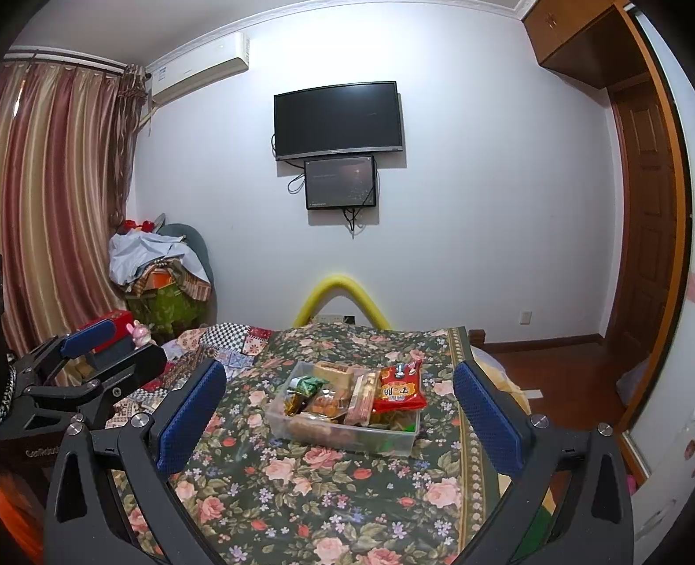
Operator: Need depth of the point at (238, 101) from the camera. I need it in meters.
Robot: 1.42 m.
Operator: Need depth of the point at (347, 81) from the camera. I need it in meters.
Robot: 1.31 m.
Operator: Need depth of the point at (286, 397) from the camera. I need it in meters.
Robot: 0.46 m.
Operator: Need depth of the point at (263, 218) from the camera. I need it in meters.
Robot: 1.62 m.
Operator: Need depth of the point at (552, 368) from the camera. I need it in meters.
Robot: 1.39 m.
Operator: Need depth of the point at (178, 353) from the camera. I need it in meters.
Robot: 1.04 m.
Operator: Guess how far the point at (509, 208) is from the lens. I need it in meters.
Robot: 1.40 m.
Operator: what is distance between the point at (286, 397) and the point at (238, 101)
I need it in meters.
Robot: 1.82 m.
